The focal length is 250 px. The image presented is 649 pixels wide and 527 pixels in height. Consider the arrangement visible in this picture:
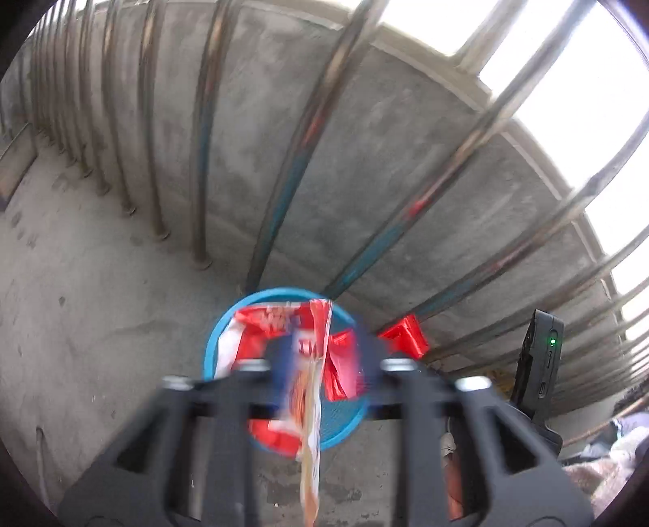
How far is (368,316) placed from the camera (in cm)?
67.1

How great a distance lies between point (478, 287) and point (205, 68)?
46.9 centimetres

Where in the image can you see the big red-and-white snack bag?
(312, 389)

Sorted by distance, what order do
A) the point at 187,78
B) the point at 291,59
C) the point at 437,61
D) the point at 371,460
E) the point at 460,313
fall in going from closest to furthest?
the point at 437,61, the point at 291,59, the point at 187,78, the point at 371,460, the point at 460,313

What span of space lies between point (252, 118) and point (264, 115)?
1.07 inches

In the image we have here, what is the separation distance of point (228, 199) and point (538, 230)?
2.058ft

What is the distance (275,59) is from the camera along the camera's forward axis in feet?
0.993

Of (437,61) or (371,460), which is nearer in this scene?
(437,61)

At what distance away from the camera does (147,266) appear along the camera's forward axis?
1.660 feet

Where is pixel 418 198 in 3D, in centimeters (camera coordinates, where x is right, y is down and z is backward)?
(10.2, -6.7, -25.5)

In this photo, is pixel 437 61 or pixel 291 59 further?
pixel 291 59

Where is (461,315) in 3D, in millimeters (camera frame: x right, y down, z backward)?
(368, 154, -597)

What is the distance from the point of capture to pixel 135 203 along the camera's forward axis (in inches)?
22.08

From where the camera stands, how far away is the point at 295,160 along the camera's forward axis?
0.883ft

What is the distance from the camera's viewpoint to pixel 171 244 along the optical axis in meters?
0.562

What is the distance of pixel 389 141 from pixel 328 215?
0.666 ft

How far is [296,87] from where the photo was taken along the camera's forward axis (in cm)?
33.4

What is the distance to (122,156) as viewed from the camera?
429 mm
